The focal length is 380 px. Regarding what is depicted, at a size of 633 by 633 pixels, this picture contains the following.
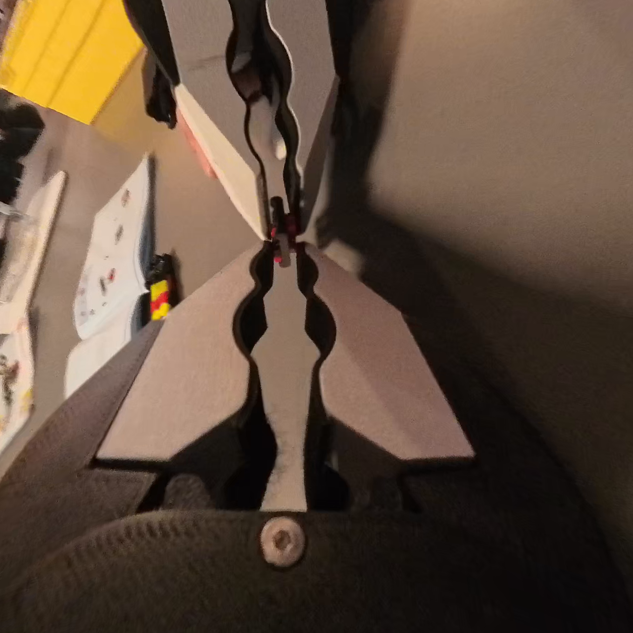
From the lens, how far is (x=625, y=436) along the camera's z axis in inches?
3.80

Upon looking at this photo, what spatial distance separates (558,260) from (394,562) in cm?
9.5

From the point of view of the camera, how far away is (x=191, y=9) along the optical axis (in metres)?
0.13

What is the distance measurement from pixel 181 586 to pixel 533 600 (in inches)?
1.67

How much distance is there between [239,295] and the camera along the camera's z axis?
10.2 cm

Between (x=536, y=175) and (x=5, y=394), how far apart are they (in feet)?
1.67

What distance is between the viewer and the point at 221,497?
164 millimetres

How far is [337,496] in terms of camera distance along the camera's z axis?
5.39 inches

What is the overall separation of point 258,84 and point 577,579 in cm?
22.8

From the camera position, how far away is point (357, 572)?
0.05 meters

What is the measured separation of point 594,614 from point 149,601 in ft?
0.18

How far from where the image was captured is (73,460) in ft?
0.21

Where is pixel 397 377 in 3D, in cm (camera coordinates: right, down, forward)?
(1.7, 1.2, 8.3)

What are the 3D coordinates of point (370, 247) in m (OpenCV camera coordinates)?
(0.021, -0.029, 0.150)

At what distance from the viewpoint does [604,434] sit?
0.324 ft

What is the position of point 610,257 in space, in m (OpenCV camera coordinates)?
(0.076, -0.016, 0.104)

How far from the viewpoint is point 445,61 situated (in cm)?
14.5

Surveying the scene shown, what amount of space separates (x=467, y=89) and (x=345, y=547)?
15.3 centimetres
